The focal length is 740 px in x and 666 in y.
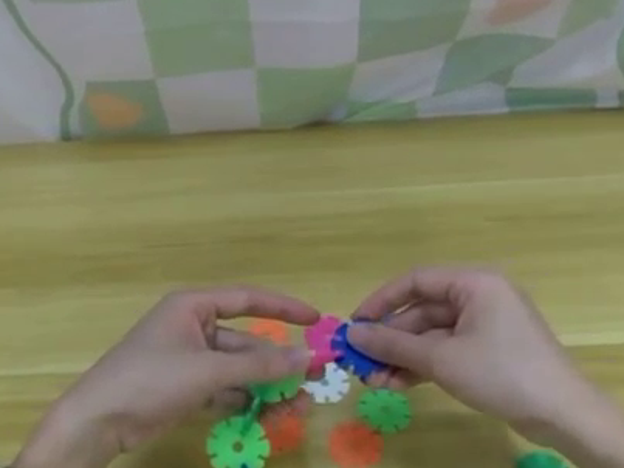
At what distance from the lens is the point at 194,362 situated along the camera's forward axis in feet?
1.180

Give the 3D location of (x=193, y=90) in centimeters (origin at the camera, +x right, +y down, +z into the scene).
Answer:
(-10.3, -13.7, 62.2)

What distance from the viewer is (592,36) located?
24.79 inches

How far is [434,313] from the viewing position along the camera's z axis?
0.405 meters

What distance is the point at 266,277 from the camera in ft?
1.837

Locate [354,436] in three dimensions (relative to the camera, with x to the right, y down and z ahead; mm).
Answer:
(25, 136, 470)

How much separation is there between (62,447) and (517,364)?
206 millimetres

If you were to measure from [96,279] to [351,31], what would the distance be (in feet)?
0.949

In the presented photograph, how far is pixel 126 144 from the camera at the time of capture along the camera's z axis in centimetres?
68.0

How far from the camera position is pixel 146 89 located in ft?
2.021

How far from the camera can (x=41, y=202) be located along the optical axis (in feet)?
2.025

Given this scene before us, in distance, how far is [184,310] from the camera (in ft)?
1.268

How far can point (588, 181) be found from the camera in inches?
24.65

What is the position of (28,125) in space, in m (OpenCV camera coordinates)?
(-0.261, -0.110, 0.655)
